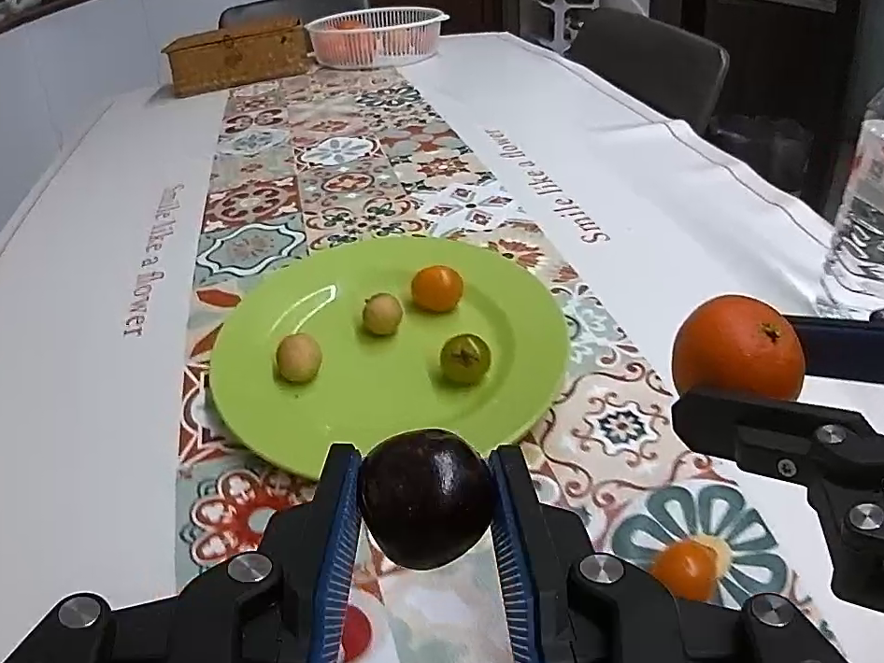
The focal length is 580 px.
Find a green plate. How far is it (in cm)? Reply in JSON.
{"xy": [371, 390], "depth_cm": 32.9}
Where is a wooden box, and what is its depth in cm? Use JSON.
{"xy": [262, 49], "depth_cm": 90.2}
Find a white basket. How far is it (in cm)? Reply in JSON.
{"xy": [386, 36], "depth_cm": 88.7}
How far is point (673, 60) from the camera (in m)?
0.69
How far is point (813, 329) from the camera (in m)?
0.14
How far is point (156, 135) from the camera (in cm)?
76.1
